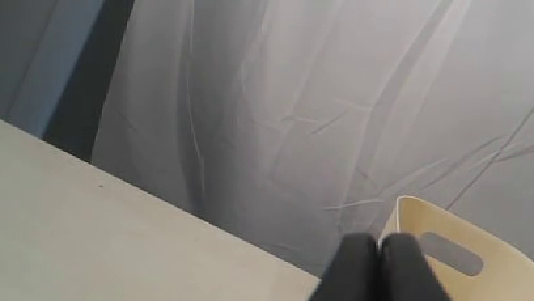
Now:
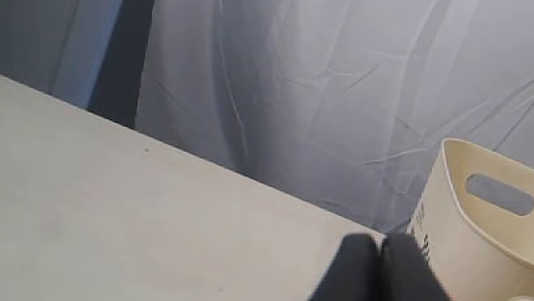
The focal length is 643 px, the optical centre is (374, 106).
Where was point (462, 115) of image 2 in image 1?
[420, 170]
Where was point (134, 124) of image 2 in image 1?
[90, 157]
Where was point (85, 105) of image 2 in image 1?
[41, 133]
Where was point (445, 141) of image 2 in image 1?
[400, 199]
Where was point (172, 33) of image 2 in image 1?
[139, 65]
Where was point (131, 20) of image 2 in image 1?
[99, 48]
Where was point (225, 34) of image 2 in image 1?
[193, 71]
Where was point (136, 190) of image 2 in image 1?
[86, 229]
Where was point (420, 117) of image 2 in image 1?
[379, 168]
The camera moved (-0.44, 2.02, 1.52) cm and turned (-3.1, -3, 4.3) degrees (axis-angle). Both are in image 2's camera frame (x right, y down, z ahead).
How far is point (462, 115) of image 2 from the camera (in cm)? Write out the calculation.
Same point in image 1: (420, 170)
Lens distortion: small
Corrected for the turn = (420, 170) rotated by (3.1, 3, -4.3) degrees = (457, 130)
Shift in y = 130 - 115 = 15 px
Pixels from centre = 130 - 106 = 24 px
Depth = (focal length * move down - pixels from centre * move ahead) / shift = (643 * 2.02 - 24 * 1.52) / 15 = (1298.86 - 36.48) / 15 = 1262.38 / 15 = 84.2 cm
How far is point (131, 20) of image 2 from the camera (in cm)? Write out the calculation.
Same point in image 1: (99, 48)
Lens distortion: small
Corrected for the turn = (99, 48) rotated by (3.1, 3, -4.3) degrees = (132, 34)
Shift in y = 34 - 20 = 14 px
Pixels from centre = 34 - 106 = -72 px
Depth = (focal length * move down - pixels from centre * move ahead) / shift = (643 * 2.02 - (-72) * 1.52) / 14 = (1298.86 - (-109.44)) / 14 = 1408.3 / 14 = 100.6 cm
